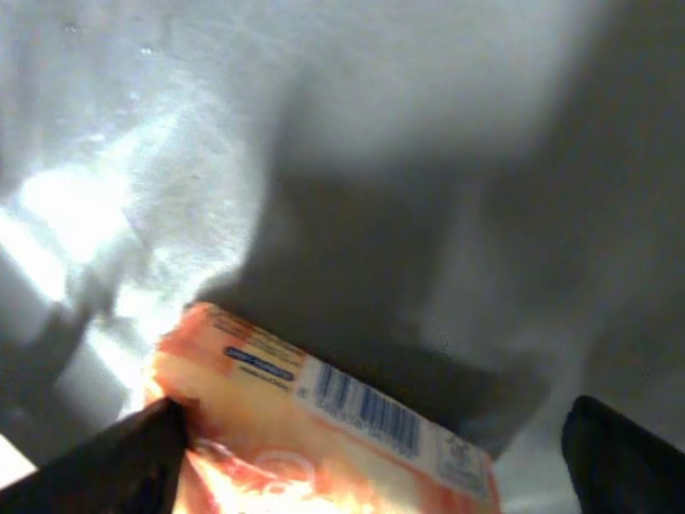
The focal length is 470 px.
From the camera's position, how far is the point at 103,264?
9.9 cm

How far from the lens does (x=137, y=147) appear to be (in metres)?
0.087

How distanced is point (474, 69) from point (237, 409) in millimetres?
71

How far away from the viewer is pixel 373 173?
0.082 meters

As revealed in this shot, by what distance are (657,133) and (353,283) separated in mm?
58

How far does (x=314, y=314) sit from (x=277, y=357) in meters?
0.011

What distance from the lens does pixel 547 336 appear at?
0.292 ft

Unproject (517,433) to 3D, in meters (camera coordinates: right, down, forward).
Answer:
(0.039, 0.039, 0.099)

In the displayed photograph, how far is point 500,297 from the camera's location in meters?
0.087

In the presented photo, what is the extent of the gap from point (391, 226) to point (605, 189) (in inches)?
1.47

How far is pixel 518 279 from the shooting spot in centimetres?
8.5

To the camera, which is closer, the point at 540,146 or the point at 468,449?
the point at 540,146

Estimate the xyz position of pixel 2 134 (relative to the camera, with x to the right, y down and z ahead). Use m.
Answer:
(-0.062, -0.022, 0.088)

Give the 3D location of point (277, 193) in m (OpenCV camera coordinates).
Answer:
(-0.012, -0.012, 0.086)

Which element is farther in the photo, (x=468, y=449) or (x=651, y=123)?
(x=468, y=449)

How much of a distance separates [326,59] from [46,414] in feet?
0.343

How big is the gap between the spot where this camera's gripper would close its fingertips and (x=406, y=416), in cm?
0.8

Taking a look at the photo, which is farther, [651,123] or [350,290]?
[350,290]

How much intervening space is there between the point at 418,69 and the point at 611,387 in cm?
7.4

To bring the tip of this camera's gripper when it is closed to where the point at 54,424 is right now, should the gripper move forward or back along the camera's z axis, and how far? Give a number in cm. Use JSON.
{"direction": "forward", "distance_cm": 2.0}

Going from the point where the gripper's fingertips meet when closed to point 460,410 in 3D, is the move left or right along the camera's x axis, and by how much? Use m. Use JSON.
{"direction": "right", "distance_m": 0.021}

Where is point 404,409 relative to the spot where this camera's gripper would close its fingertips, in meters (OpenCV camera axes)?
(0.008, -0.001, 0.003)

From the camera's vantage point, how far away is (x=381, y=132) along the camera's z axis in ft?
0.258

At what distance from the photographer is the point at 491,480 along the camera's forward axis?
0.309 ft

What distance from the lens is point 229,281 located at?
0.096 m
